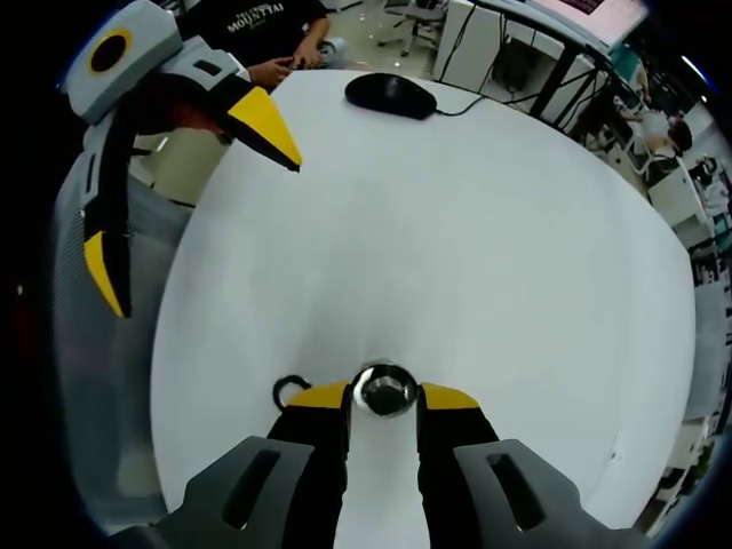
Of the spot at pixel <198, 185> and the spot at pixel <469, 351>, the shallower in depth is the spot at pixel <469, 351>.
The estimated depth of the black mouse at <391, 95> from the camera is 217 mm.
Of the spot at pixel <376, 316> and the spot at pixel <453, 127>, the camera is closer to the spot at pixel <376, 316>.
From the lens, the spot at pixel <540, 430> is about 156 mm away.
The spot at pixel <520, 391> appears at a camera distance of 166 mm.
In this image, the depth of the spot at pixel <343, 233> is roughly 196 mm.
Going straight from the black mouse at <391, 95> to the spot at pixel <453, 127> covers 81 mm.
